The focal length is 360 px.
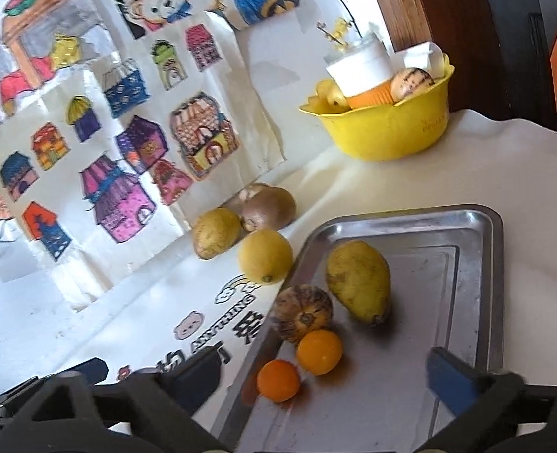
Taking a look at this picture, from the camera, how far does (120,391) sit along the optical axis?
8.2 cm

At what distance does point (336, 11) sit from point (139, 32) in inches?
11.44

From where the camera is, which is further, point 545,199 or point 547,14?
point 547,14

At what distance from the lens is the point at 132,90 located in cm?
41.4

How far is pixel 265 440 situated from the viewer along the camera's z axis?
0.244 metres

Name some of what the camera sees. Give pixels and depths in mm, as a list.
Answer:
- metal tray [479, 244]: 295 mm
- striped melon-like fruit [303, 313]: 283 mm
- kiwi [269, 208]: 441 mm
- white desk [543, 180]: 320 mm
- yellow bowl [390, 130]: 419 mm
- yellow-green pear [359, 281]: 274 mm

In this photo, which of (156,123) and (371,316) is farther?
(156,123)

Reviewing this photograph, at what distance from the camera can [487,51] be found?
0.542m

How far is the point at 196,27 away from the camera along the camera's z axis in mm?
426

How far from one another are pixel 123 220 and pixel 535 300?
0.458 metres

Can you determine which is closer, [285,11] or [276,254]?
[276,254]

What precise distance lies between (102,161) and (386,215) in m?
0.338

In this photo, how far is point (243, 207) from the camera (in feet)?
1.603

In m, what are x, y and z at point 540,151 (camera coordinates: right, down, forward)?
(0.308, -0.099, 0.357)

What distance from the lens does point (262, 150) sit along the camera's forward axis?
1.744 feet

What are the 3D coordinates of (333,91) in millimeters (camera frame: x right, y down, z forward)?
(75, -195, 506)

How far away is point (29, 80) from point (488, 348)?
0.526 metres

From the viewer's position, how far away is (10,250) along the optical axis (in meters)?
0.380
